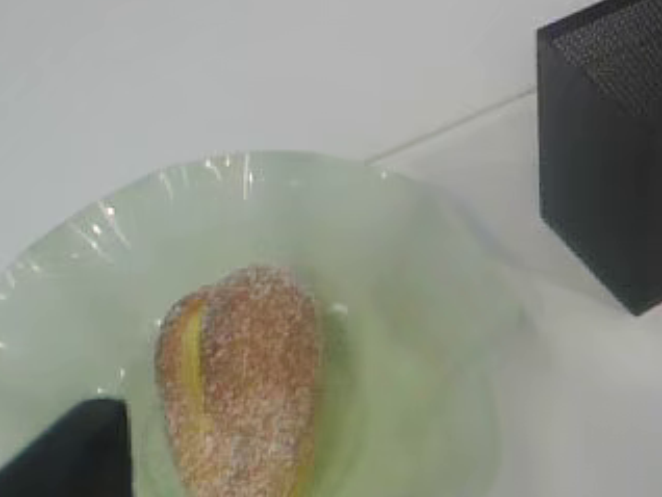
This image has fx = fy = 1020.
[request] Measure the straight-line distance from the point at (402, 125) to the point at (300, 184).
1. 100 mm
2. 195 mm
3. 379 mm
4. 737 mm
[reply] 1.
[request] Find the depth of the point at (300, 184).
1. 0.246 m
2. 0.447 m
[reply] 2.
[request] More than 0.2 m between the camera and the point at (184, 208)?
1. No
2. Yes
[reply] 2.
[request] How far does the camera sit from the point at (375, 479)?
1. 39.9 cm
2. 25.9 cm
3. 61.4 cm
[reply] 1.
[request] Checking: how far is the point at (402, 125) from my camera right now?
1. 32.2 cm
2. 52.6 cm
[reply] 2.
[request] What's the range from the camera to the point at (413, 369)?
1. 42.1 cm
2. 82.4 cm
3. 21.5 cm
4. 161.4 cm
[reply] 1.
